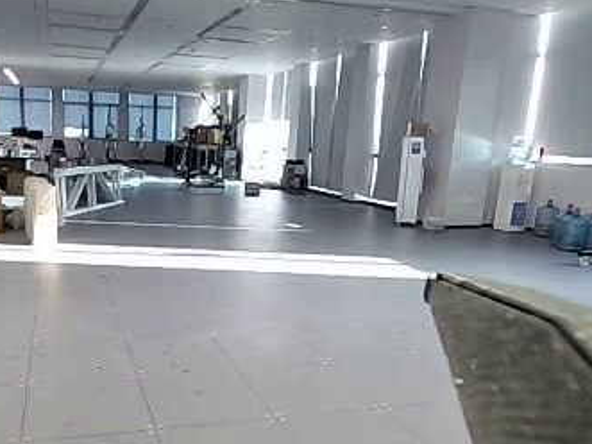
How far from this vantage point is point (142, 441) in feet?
5.91

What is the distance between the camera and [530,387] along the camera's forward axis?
72 millimetres

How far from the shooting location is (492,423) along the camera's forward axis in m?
0.08

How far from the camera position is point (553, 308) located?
2.83 inches

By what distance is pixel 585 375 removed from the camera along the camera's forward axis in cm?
6.3

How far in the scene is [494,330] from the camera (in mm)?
80

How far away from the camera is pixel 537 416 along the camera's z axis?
71mm

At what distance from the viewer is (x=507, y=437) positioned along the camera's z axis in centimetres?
7.7
